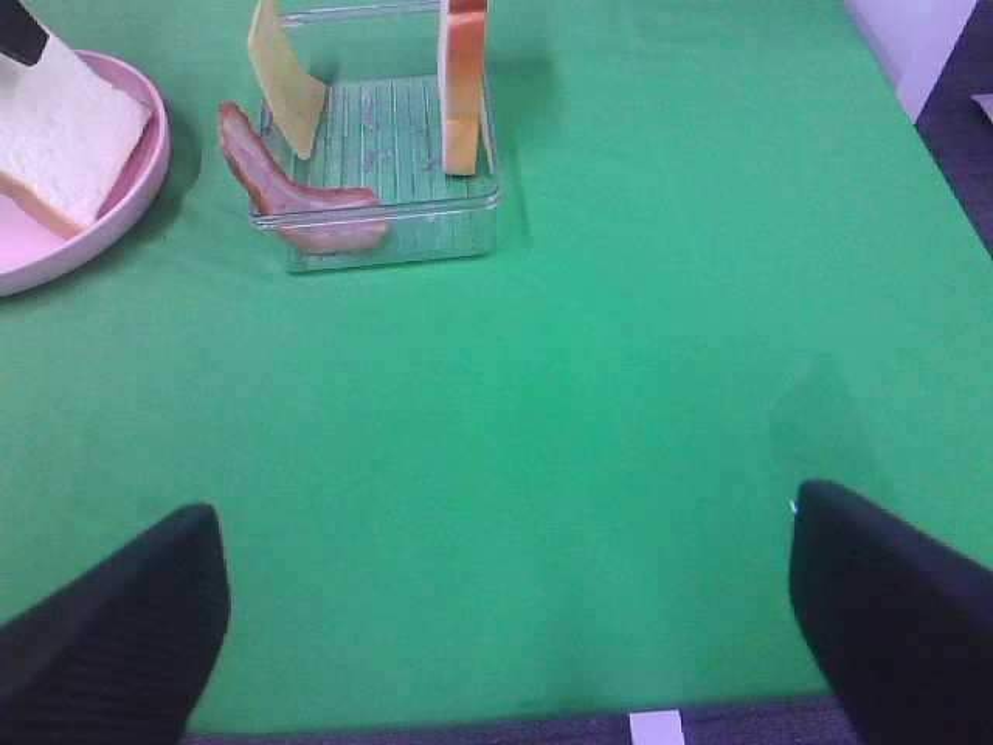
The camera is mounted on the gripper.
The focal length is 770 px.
(1) Give the end-effector-frame move to the bread slice at (x=470, y=38), all three parts.
Solution: Left by 0.2 in, up by 3.0 in, forward by 13.3 in
(2) Advance the TCP 20 in along its approach direction: would it remain short of the bacon strip at (x=273, y=193)? Reply YES or NO.
Solution: NO
(3) What's the lateral misalignment of the bacon strip at (x=273, y=193) relative to the jaws?
Solution: Left by 4.4 in
